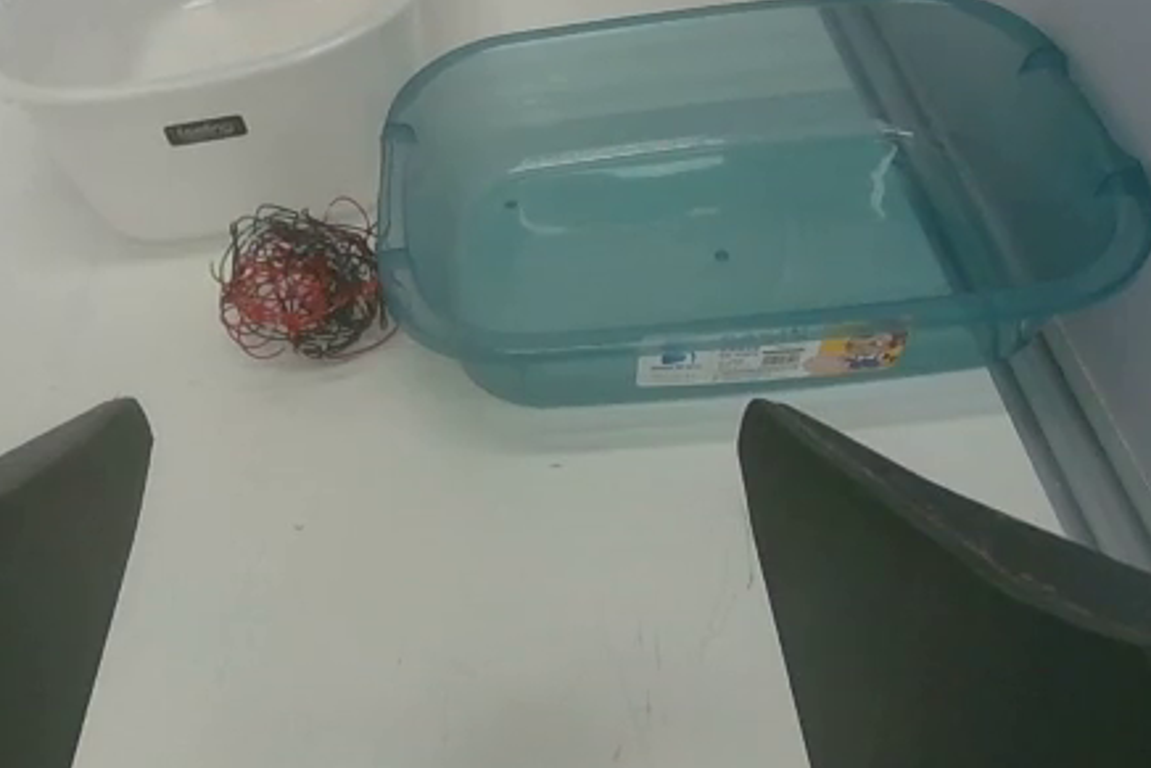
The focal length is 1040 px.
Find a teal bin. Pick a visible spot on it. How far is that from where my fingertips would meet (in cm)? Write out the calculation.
Where the fingertips would meet: pixel (441, 408), depth ≈ 14.9 cm
Teal bin: pixel (838, 183), depth ≈ 63.2 cm
Ahead = object depth − fingertip depth = 63.2 − 14.9 = 48.3 cm
Right of the fingertips ≈ 23.8 cm
Down from the fingertips ≈ -8.0 cm
Distance = √(ahead² + right² + down²) = √(48.3² + 23.8² + (-8.0)²) = 54.4 cm
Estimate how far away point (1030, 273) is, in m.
0.544
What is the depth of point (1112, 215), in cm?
48.3
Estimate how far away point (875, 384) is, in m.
0.535
